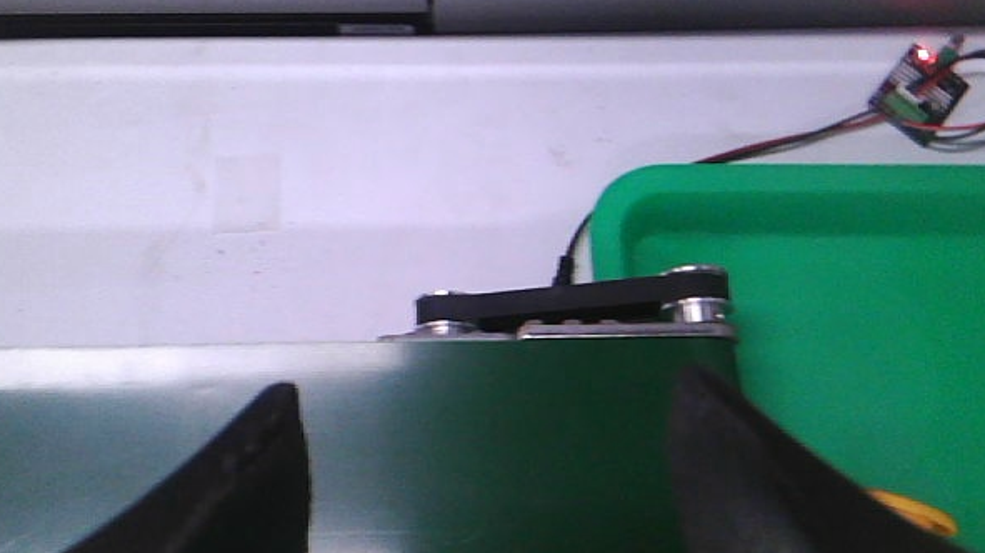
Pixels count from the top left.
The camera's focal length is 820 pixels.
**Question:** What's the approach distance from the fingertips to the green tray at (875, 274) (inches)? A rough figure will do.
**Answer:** Around 10 inches.

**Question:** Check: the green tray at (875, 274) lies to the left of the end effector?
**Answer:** No.

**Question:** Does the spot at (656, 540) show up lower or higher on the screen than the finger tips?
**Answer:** Lower.

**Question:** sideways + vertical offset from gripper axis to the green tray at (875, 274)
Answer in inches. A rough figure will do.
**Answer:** Right 7 inches, down 3 inches.

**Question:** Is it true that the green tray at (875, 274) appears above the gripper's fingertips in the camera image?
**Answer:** Yes.

